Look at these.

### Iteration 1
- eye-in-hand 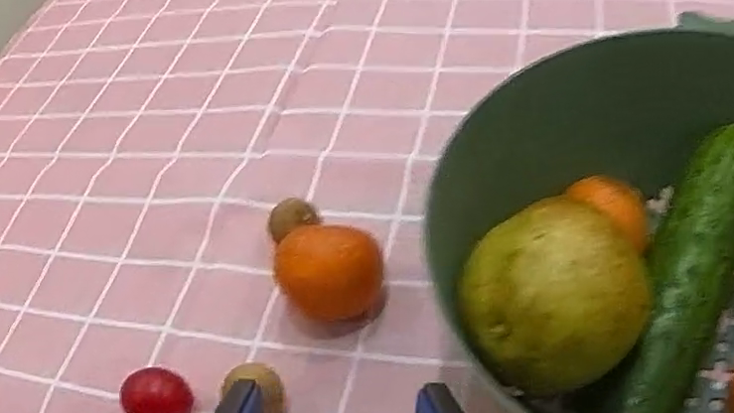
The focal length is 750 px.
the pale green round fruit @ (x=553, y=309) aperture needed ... 6 cm

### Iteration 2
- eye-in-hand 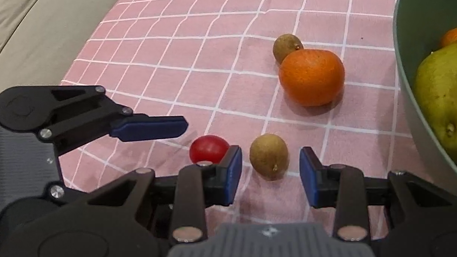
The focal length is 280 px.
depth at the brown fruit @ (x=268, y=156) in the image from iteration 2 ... 17 cm
